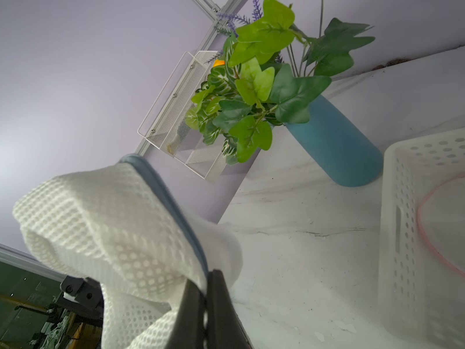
[request] To line the hand up with the white basket at column 432, row 304, how far left or right, and how far up or down?
[reply] 30 centimetres right, 18 centimetres down
[request] How far in front of the tool tip does the white basket at column 432, row 304 sit along the tool axis, ignoring sideways offset?
[reply] approx. 10 centimetres
[request] would 40 centimetres of forward travel leave the gripper short of the blue vase
Answer yes or no.
[reply] no
[request] In order to align with the blue vase, should the arm translate left or right?
[reply] right
